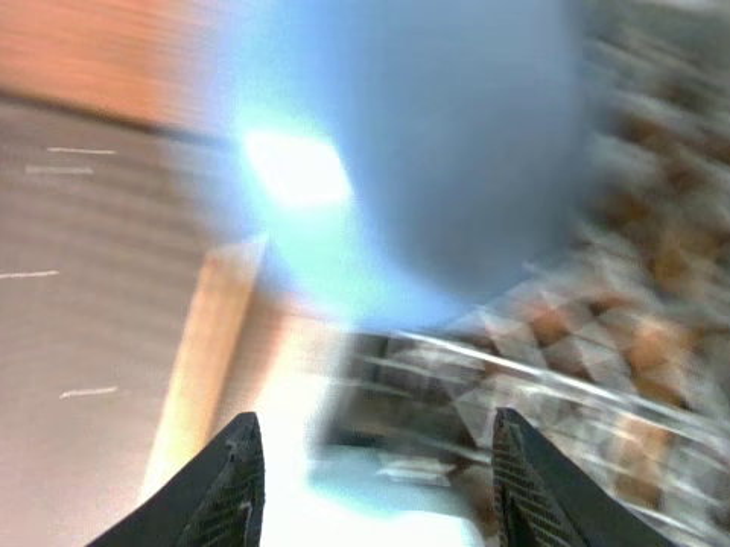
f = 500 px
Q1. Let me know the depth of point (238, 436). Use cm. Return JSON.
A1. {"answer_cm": 8.8}

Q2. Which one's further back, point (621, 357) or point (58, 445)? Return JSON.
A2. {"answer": "point (58, 445)"}

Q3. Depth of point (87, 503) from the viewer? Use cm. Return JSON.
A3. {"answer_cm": 31.7}

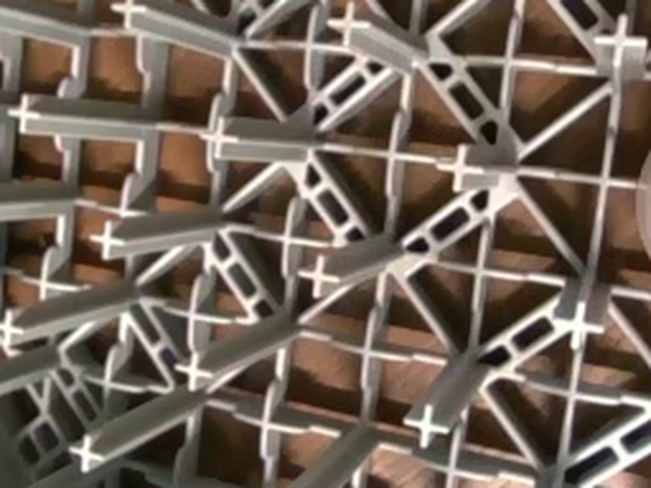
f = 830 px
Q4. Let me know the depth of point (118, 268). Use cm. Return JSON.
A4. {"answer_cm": 37.5}

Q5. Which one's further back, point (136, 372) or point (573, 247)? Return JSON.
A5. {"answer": "point (136, 372)"}

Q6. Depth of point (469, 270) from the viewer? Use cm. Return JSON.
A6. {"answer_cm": 29.8}

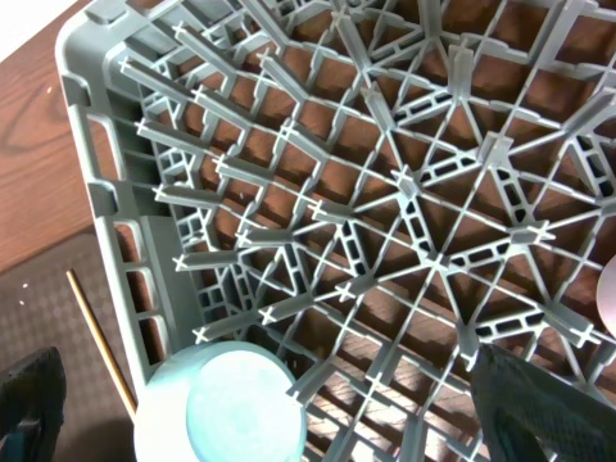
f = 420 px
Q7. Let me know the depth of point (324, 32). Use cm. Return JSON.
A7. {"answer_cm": 33.3}

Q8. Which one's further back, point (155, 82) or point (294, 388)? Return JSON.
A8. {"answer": "point (155, 82)"}

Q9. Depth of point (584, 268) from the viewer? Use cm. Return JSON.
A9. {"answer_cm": 28.0}

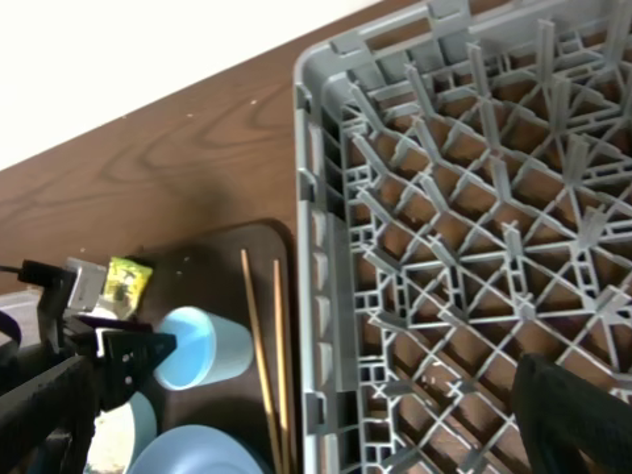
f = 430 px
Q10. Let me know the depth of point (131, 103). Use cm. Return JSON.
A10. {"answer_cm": 66.4}

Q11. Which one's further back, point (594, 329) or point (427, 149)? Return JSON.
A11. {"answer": "point (427, 149)"}

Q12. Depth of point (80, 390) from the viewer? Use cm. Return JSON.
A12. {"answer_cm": 8.3}

